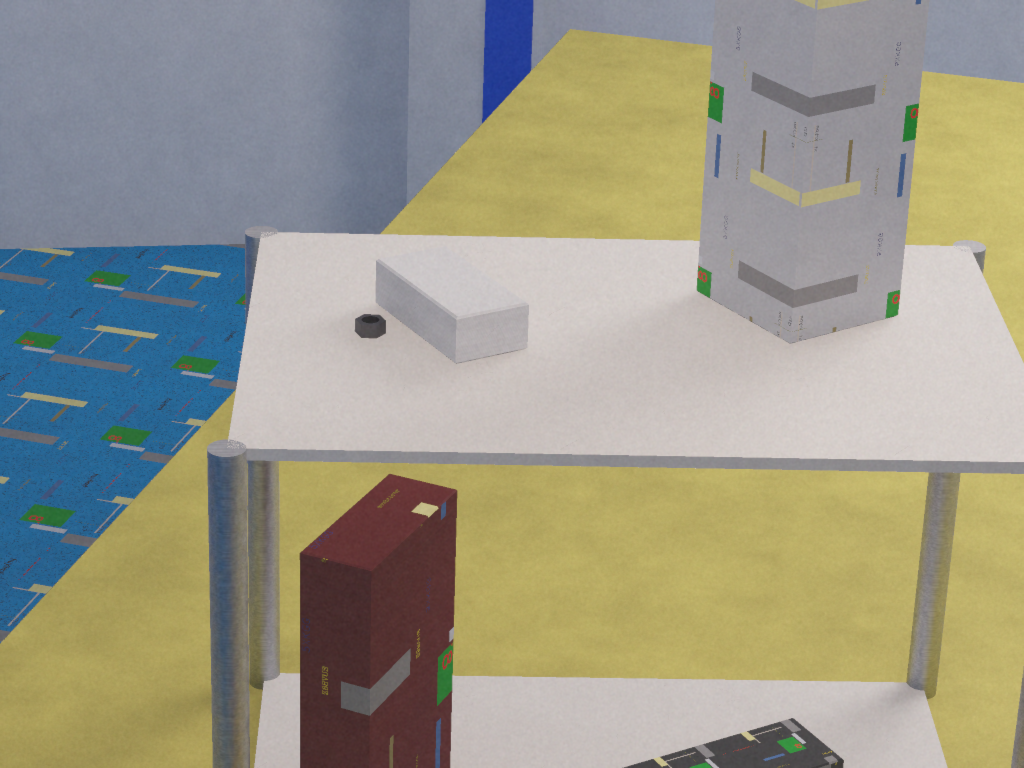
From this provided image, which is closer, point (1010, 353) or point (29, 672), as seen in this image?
point (1010, 353)

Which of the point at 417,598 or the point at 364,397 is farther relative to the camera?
the point at 417,598

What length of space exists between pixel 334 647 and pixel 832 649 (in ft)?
1.215

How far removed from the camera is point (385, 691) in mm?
1324

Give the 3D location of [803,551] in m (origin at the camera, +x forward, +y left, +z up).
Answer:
(1.666, -0.177, -0.102)

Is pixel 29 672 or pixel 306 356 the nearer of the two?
pixel 306 356

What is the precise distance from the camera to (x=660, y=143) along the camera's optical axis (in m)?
2.317

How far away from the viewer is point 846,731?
4.827ft

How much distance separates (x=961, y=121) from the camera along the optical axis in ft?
7.846

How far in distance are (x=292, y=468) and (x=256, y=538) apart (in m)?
0.284

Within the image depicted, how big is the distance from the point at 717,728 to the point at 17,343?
217.5 cm

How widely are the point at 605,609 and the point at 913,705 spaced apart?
196mm

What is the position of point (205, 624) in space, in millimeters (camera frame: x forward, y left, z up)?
(1564, 175, -137)

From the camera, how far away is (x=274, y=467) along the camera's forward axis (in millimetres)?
1448

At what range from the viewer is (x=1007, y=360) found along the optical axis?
50.42 inches

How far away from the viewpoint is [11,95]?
3693 mm

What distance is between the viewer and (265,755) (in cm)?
143.2
